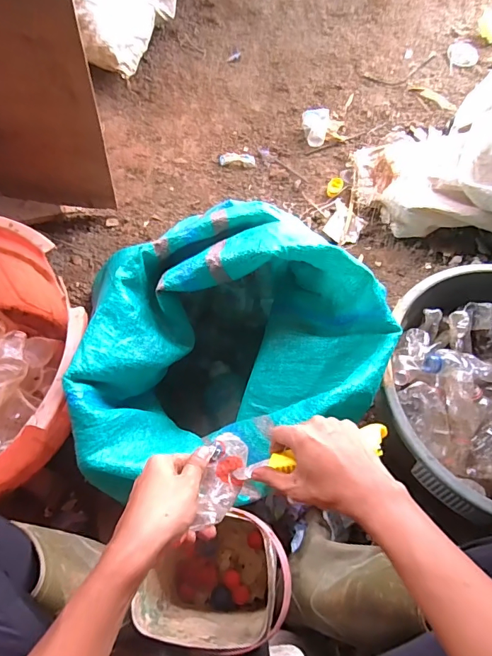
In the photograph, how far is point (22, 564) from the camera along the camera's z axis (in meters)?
0.470

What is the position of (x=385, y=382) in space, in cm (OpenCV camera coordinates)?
(21.8, 8.5, 67.6)

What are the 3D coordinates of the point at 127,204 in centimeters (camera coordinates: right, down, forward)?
(-31.7, -32.8, 115.6)

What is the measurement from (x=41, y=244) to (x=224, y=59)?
100.7 centimetres

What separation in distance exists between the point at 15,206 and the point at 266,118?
0.753 meters

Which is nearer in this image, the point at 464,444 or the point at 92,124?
the point at 464,444

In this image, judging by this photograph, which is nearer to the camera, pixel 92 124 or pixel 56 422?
pixel 56 422

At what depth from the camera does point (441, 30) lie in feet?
4.757

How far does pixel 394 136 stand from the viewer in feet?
3.929

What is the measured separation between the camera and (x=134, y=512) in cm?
36.1

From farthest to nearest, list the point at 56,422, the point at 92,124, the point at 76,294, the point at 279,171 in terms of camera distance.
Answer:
the point at 279,171 > the point at 76,294 > the point at 92,124 > the point at 56,422

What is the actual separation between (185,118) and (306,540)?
1.176 meters

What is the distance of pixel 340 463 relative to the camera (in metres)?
0.382

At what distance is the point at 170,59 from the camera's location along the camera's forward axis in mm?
1410

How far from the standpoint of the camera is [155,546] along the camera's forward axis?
0.341 metres

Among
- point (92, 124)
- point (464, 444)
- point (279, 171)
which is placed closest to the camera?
point (464, 444)

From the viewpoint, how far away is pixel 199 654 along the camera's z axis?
54.3 centimetres

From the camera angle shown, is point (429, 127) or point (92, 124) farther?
point (429, 127)

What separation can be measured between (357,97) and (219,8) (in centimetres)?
59.7

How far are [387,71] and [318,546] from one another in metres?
1.402

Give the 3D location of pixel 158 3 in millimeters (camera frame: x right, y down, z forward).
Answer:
(-269, -1006, 1344)

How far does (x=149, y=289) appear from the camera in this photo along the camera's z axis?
0.707 meters

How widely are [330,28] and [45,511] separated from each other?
160.6 centimetres
